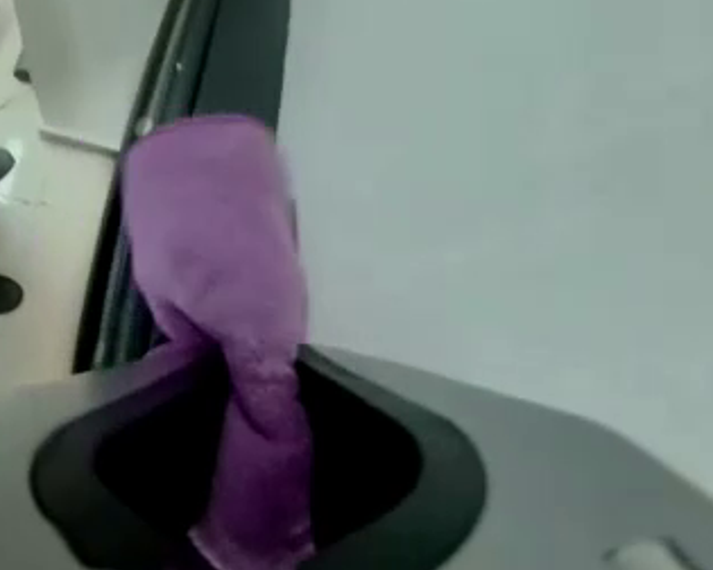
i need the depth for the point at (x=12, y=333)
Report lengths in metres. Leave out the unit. 0.721
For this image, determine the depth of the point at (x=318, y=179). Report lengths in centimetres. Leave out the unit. 16.6
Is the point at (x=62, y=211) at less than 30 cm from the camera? nope
